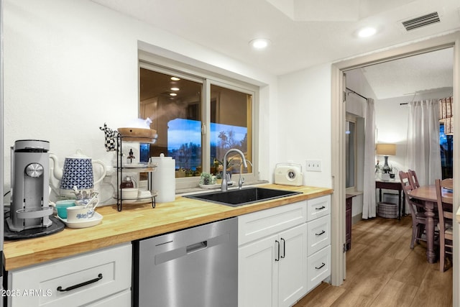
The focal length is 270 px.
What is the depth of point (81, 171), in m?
1.344
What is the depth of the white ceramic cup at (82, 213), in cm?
113.8
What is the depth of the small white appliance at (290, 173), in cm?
268.8
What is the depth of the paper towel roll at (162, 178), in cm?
176.2
